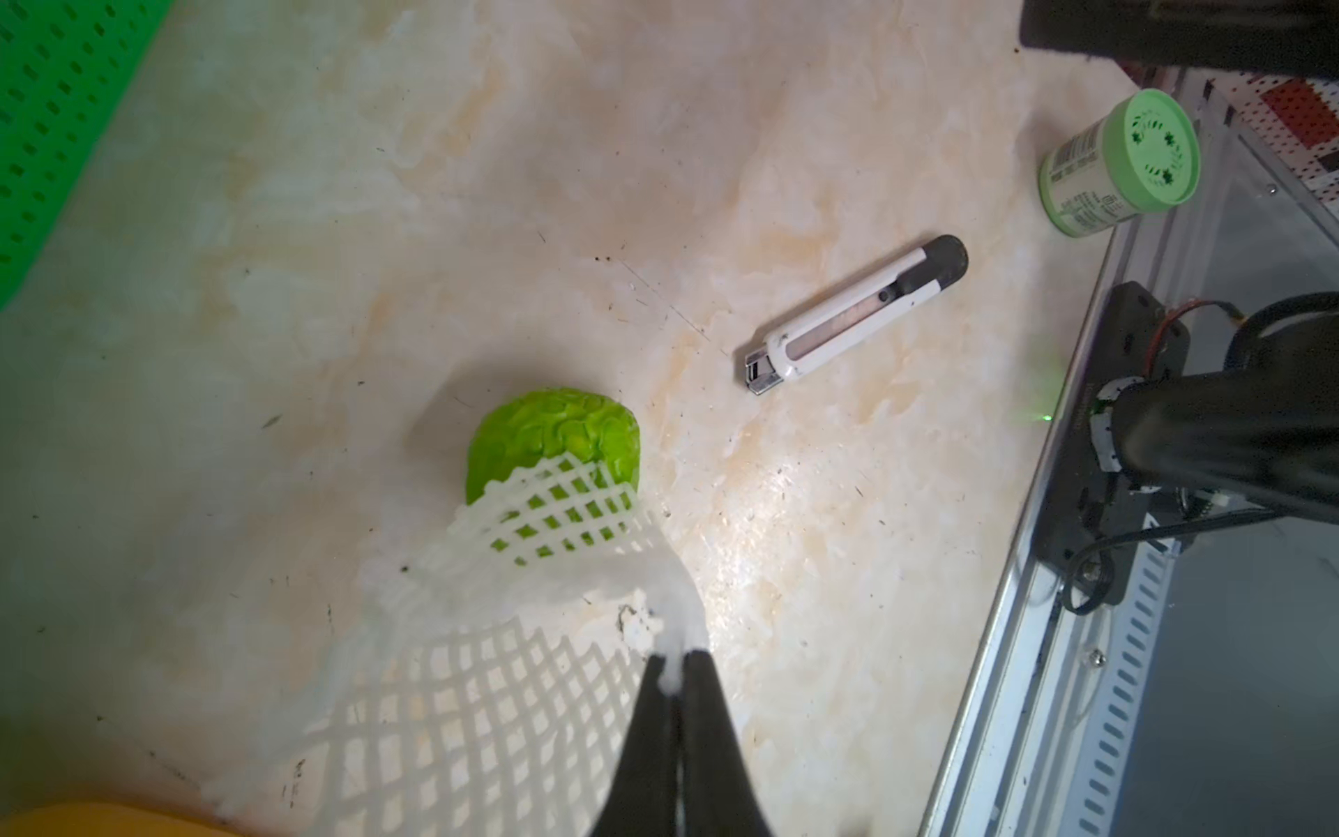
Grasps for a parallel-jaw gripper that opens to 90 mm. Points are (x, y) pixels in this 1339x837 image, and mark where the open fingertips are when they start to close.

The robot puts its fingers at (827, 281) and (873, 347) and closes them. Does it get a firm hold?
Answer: Yes

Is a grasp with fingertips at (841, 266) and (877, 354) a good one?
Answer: Yes

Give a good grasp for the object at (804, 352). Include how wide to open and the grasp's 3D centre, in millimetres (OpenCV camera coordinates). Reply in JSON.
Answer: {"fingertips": [[837, 270], [876, 352]], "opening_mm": 49, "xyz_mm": [102, -54, 267]}

